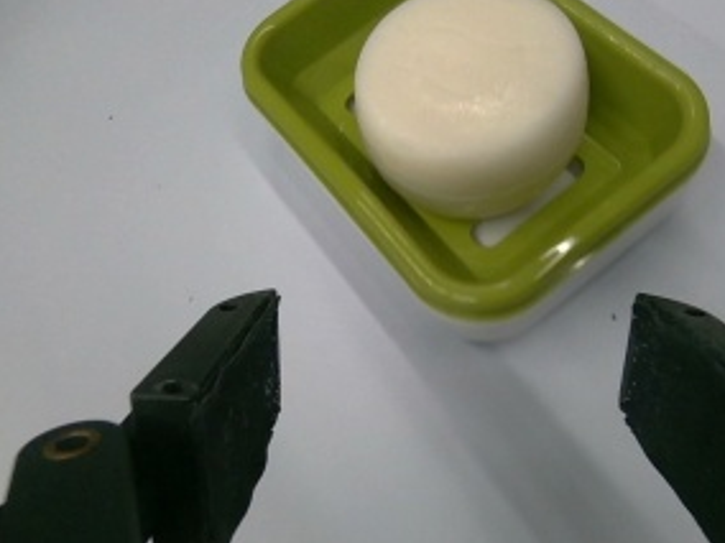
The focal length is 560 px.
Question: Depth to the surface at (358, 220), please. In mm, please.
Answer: 154

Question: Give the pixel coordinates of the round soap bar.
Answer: (473, 87)

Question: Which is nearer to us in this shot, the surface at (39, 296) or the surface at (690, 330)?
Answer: surface at (690, 330)

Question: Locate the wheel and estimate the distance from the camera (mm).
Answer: not in this picture

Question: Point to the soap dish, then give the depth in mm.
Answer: (634, 105), 157 mm

